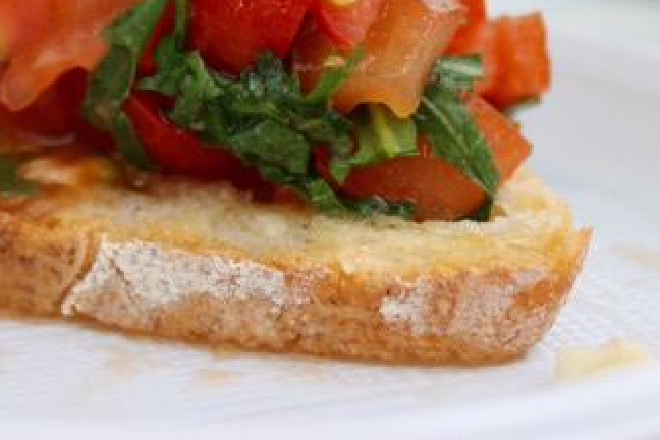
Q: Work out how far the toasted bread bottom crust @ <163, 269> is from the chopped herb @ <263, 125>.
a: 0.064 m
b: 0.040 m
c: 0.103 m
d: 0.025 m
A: d: 0.025 m
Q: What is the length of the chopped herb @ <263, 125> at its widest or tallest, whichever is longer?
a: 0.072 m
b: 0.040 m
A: b: 0.040 m
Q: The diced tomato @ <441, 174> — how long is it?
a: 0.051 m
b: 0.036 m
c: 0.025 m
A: c: 0.025 m
